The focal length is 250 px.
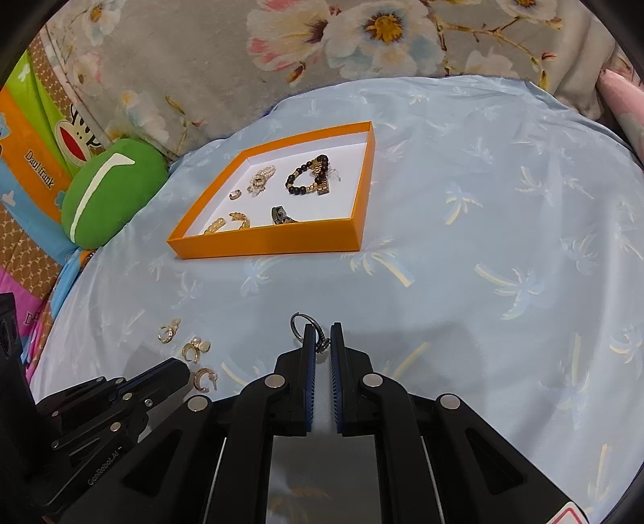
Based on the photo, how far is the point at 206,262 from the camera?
0.237 meters

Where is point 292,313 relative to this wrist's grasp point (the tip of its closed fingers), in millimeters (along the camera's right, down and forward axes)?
(-22, -8, 37)

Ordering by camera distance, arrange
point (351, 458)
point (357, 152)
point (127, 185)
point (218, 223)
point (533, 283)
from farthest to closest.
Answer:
point (127, 185), point (357, 152), point (218, 223), point (533, 283), point (351, 458)

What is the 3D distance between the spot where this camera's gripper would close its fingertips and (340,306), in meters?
0.034

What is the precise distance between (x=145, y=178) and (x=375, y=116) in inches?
21.69

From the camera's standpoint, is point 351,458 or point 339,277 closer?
point 351,458

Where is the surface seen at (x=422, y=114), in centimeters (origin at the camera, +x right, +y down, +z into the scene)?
(14.5, -23.1, 29.5)

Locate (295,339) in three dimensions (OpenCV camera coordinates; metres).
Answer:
(-0.018, 0.043, 0.152)

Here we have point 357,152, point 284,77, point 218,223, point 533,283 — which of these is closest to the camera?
point 533,283

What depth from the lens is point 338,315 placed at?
15.5 cm

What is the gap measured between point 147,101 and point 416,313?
27.27 inches

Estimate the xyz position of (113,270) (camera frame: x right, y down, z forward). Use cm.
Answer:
(-36.7, -0.1, 32.2)

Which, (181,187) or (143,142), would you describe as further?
(143,142)

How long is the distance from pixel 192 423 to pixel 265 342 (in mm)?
101

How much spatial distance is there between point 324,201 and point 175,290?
17.8cm

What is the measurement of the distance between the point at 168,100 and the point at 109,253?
0.374m

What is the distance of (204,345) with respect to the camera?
6.59 inches

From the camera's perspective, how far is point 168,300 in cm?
21.7

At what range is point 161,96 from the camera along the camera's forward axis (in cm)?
38.2

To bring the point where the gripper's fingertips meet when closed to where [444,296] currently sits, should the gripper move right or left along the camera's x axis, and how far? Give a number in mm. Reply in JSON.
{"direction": "right", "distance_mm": 73}

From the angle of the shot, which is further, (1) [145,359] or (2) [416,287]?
(1) [145,359]

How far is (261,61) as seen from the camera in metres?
0.353

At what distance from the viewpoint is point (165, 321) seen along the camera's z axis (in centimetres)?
19.8

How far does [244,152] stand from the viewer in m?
0.356

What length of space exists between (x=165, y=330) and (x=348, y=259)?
0.175 m

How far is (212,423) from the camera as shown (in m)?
0.061

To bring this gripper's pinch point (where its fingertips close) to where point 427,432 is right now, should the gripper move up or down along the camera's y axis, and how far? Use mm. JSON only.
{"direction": "down", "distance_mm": 17}
